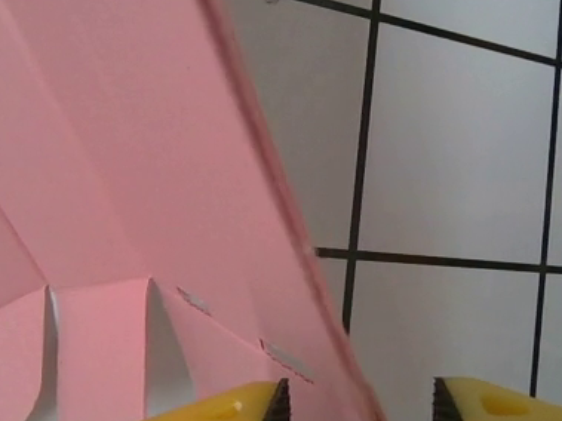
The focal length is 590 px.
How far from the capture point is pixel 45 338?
202mm

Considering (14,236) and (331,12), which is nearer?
(14,236)

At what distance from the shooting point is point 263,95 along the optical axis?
226mm

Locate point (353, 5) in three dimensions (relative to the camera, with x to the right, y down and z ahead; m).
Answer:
(0.030, -0.084, 0.237)

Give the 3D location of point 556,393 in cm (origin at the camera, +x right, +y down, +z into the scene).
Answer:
(13.3, 8.8, 27.0)

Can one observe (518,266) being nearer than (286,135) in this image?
No

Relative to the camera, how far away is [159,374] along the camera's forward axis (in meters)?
0.211

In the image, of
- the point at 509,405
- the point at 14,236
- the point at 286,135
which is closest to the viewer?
the point at 509,405

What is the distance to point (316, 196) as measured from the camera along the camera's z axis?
0.764ft

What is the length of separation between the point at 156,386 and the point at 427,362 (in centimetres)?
11.2

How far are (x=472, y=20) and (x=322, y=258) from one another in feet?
0.417

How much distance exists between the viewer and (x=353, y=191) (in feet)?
0.780

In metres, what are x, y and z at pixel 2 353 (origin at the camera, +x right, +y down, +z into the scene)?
(-0.088, 0.045, 0.197)

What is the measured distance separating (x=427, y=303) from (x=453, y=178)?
0.182 ft

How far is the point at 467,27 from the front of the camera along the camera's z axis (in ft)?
0.831

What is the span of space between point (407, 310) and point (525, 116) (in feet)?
0.353

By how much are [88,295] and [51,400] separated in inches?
1.51

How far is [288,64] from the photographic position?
0.229 m

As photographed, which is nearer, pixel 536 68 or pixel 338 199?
pixel 338 199

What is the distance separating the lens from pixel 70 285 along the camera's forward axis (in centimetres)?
20.1

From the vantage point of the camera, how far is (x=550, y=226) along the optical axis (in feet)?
0.878

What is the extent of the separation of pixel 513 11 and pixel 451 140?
0.234 feet

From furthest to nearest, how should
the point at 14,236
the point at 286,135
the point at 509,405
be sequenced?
the point at 286,135
the point at 14,236
the point at 509,405
